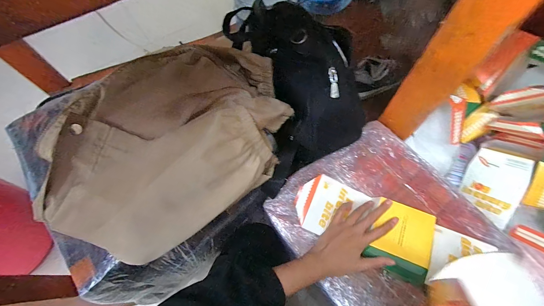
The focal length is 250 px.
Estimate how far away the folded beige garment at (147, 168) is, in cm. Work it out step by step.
Edge pixels: (48, 226), (270, 60)
Actual span ≈ 42.1 cm
Span in pixels = √((270 - 48)² + (226 - 60)²) = 277 px
Depth = focal length × actual span / span in pixels = 250 × 42.1 / 277 = 38.0 cm
